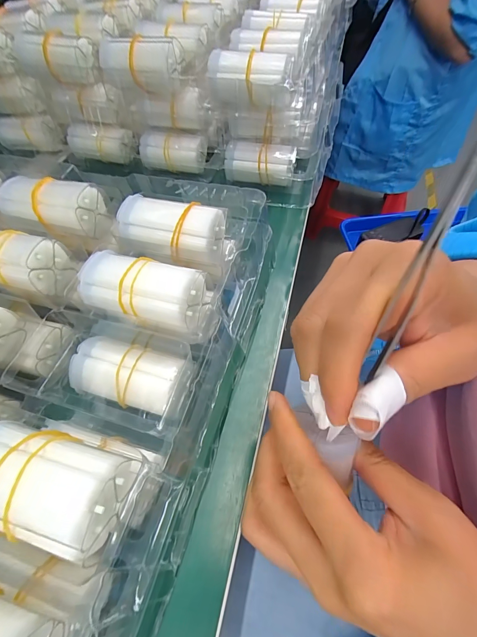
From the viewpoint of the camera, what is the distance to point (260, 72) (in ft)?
0.79

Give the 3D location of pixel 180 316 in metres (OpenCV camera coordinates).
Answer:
(-0.030, -0.001, 0.154)

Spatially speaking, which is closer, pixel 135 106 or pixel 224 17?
pixel 135 106

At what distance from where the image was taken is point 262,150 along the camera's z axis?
0.28 meters

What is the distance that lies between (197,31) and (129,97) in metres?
0.09

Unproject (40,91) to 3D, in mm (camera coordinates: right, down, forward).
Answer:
(-216, -247, 325)

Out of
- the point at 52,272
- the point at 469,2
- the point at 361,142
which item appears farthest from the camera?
the point at 361,142

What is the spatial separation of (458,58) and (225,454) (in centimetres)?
100.6

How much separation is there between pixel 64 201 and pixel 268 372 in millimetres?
181

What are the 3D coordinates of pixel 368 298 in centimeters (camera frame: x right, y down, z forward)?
(4.7, -0.7, 10.9)

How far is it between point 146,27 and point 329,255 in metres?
1.05

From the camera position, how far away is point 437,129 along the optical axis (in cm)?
84.6

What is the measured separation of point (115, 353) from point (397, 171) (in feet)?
3.47

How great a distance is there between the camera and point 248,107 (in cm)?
26.0

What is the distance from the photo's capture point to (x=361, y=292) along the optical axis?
0.11 metres

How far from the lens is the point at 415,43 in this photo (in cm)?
72.7

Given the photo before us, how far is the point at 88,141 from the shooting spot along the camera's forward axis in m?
0.33

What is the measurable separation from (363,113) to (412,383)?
990mm

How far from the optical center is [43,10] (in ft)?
1.09

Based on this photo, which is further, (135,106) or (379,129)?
(379,129)

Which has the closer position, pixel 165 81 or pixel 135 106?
pixel 165 81

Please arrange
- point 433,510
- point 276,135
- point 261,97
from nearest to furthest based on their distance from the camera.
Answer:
1. point 433,510
2. point 261,97
3. point 276,135

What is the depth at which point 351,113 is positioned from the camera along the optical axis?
33.67 inches
